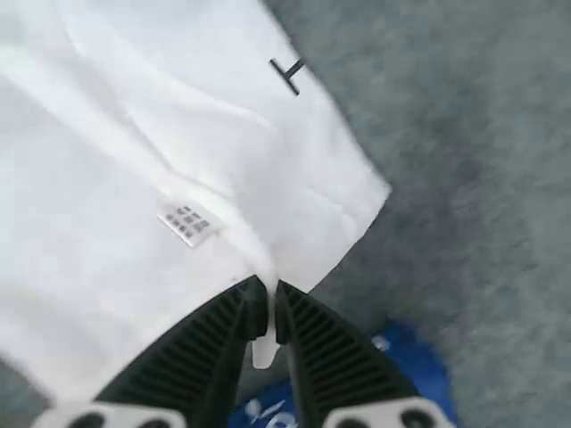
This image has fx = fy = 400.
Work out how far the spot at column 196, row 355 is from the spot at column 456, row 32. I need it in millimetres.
Best guess: 181 millimetres.

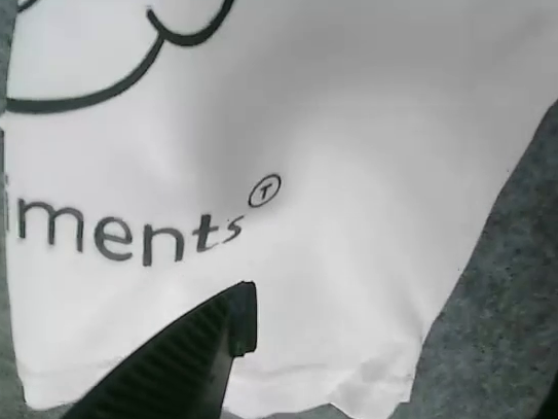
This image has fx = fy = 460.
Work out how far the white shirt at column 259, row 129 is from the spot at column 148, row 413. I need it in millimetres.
Best guess: 95 millimetres.

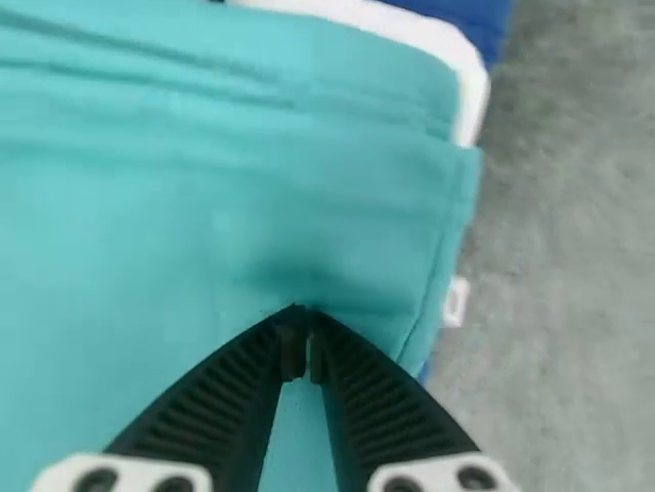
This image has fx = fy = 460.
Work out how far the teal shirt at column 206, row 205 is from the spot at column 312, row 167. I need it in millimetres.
Best guess: 35 millimetres.

